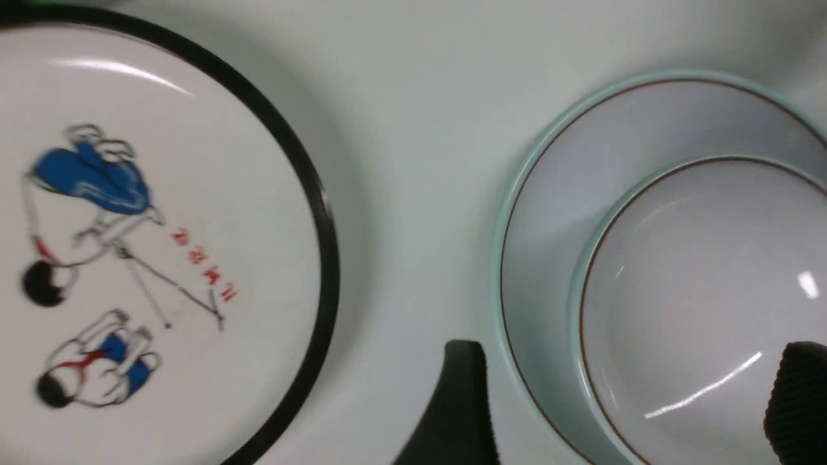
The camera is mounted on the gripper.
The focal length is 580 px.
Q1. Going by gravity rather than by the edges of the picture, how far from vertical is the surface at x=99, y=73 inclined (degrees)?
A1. Around 62°.

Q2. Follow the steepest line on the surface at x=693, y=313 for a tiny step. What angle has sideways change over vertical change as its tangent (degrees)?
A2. Around 90°.

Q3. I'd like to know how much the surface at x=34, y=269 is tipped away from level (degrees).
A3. Around 2°.

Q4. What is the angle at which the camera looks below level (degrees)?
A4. Around 81°.

